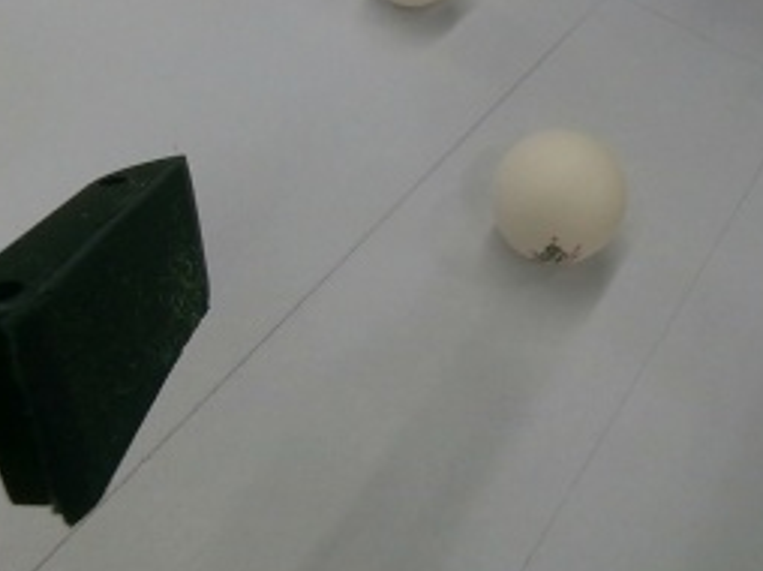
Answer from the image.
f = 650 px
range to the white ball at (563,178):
7.1 in
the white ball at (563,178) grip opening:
1.5 in
